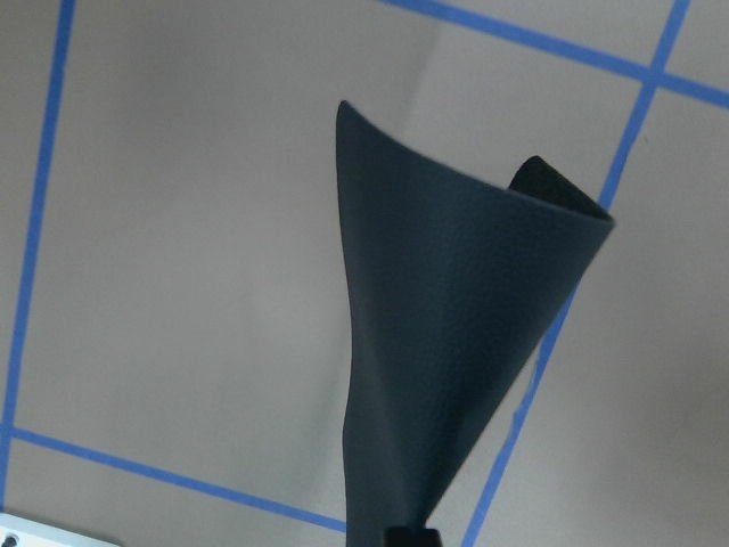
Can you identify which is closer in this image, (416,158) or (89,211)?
(416,158)

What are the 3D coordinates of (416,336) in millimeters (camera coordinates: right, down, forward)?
(12, 15, 125)

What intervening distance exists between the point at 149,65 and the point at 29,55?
0.087 m

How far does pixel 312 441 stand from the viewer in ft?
1.393

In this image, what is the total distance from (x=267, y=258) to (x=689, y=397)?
1.110 feet

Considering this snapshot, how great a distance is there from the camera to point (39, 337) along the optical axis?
415mm

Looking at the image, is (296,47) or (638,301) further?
(638,301)

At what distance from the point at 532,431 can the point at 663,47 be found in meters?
0.289

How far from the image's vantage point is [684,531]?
427 millimetres

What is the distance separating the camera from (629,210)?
1.217 ft

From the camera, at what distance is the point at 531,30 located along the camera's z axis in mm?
347

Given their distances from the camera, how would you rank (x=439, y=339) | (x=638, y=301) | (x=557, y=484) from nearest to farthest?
1. (x=439, y=339)
2. (x=638, y=301)
3. (x=557, y=484)

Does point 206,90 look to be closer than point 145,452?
Yes

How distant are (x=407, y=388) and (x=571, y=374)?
31.3cm

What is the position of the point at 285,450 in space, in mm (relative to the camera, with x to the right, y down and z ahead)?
(-65, 146, 428)

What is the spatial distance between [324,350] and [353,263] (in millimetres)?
270

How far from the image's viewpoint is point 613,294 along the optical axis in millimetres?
385

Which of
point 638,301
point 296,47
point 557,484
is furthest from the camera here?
point 557,484

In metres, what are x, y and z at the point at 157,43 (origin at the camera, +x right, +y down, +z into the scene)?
(-0.142, -0.156, 0.360)

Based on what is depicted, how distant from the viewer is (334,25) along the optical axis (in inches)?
13.87

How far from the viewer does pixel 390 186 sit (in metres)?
0.130

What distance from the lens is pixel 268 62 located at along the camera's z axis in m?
0.360

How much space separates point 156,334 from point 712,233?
0.418 m
